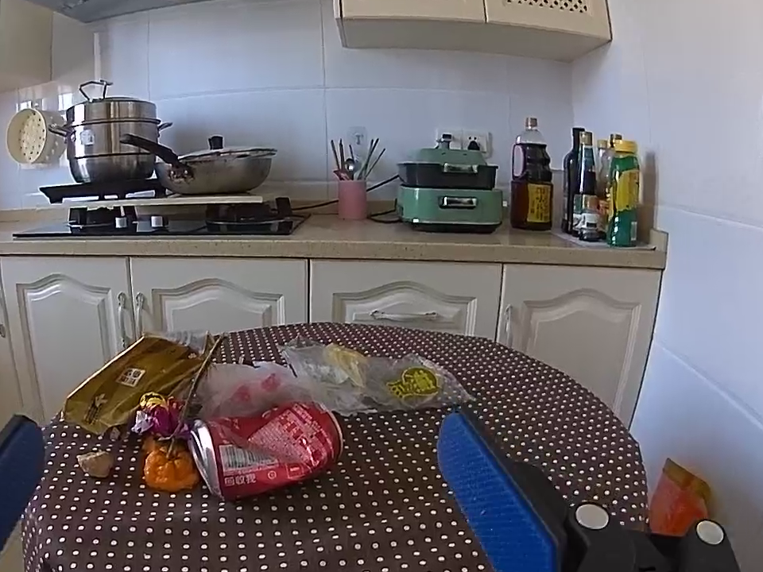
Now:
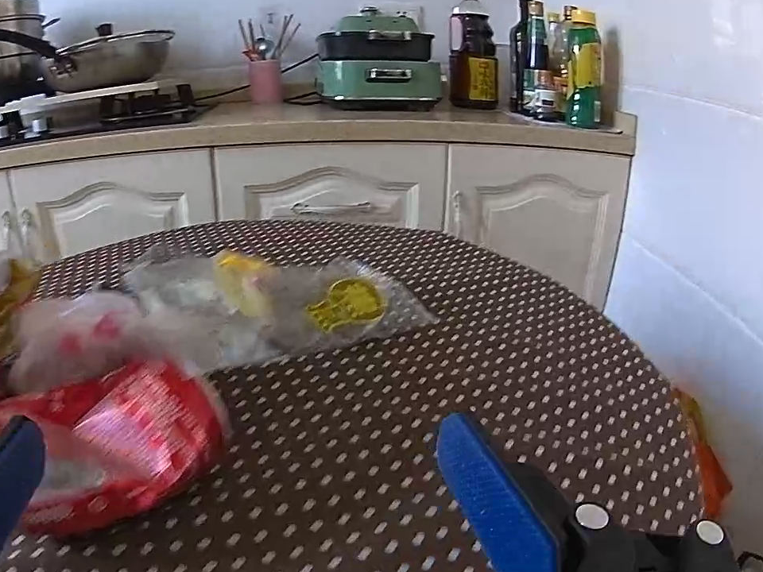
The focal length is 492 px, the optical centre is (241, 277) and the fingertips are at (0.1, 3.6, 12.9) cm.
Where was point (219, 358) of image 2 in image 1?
[337, 406]
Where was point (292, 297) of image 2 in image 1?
[377, 377]
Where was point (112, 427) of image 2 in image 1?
[276, 437]
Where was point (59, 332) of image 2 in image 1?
[240, 382]
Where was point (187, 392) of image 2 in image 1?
[323, 419]
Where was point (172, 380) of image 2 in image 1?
[314, 413]
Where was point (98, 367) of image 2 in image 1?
[259, 407]
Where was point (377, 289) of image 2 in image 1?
[435, 375]
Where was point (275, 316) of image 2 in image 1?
[368, 386]
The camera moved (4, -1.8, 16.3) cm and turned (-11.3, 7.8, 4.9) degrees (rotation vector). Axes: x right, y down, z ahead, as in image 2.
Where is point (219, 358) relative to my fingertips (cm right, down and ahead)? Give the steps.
Same point in image 1: (337, 406)
Lens distortion: too large to triangulate
Depth ≈ 22.5 cm
Right of the camera = (x − centre x) × depth ÷ focal length = (219 − 241) × 22.5 ÷ 492 = -1.0 cm
Down from the camera = (y − centre y) × depth ÷ focal length = (358 − 277) × 22.5 ÷ 492 = 3.7 cm
Offset = (right, down, depth) − fingertips = (-1.0, 3.7, 22.5) − (0.1, 3.6, 12.9) = (-1.1, 0.1, 9.6) cm
Between the fingers? no
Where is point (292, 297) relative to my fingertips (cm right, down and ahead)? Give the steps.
Same point in image 1: (377, 377)
Lens distortion: too large to triangulate
Depth ≈ 30.8 cm
Right of the camera = (x − centre x) × depth ÷ focal length = (292 − 241) × 30.8 ÷ 492 = 3.2 cm
Down from the camera = (y − centre y) × depth ÷ focal length = (297 − 277) × 30.8 ÷ 492 = 1.3 cm
Offset = (right, down, depth) − fingertips = (3.2, 1.3, 30.8) − (0.1, 3.6, 12.9) = (3.1, -2.3, 17.9) cm
Between the fingers? no
